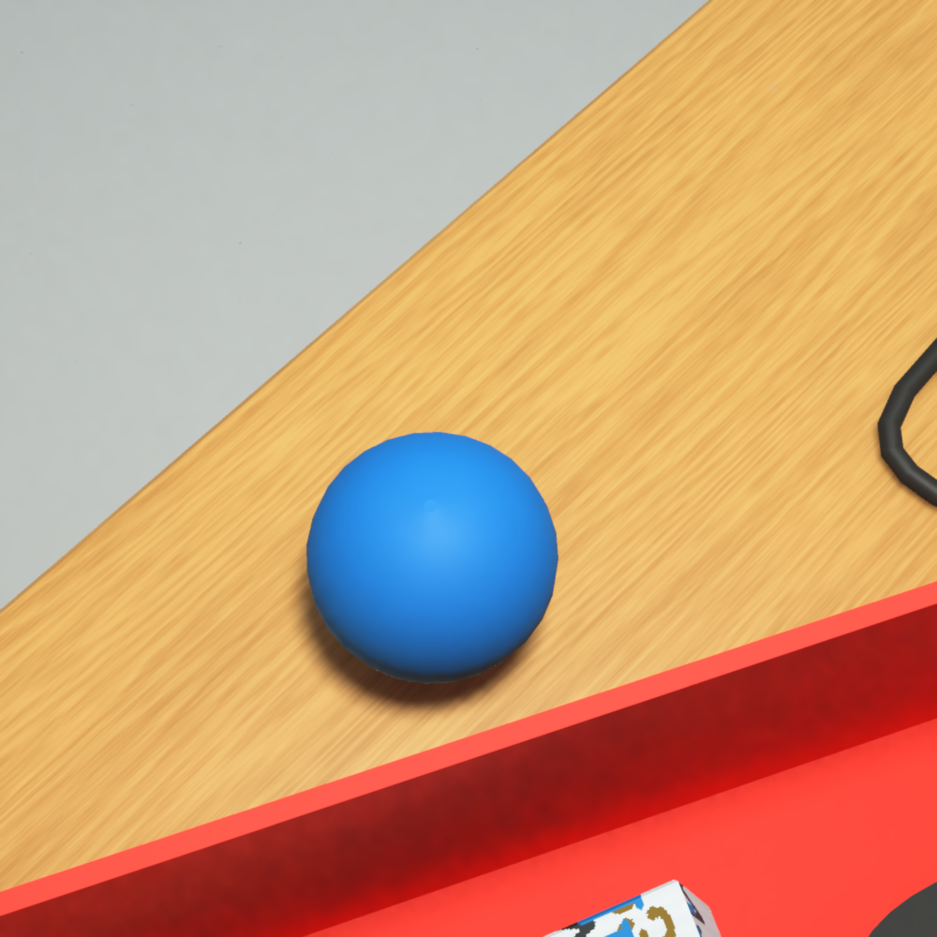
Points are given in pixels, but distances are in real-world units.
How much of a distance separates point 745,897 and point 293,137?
1111 mm

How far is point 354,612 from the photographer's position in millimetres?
423

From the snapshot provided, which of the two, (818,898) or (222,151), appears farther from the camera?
(222,151)

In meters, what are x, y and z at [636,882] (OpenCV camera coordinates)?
(0.044, 0.108, 0.441)

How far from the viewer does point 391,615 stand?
0.418 meters

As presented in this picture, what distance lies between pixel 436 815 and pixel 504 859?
0.239 ft

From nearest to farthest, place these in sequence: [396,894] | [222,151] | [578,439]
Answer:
[396,894] → [578,439] → [222,151]

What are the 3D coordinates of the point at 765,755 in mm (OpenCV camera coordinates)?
(76, 73, 428)

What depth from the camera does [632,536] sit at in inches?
19.15

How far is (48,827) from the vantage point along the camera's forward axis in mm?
449

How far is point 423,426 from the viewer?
501 millimetres

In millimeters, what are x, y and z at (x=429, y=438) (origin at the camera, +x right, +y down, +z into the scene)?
(-10, -8, 435)

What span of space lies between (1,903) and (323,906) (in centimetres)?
10.6

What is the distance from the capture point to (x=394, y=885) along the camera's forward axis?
0.417m

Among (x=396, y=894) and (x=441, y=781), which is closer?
(x=441, y=781)

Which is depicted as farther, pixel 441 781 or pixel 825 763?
pixel 825 763

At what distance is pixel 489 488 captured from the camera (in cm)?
42.4

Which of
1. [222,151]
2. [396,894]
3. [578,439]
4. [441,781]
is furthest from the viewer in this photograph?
[222,151]

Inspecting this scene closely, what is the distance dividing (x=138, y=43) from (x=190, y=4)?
6.2 centimetres

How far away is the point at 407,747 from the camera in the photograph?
45.9cm

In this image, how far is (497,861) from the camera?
0.433 metres

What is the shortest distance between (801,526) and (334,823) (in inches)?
7.80

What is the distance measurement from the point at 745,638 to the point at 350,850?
15.1cm
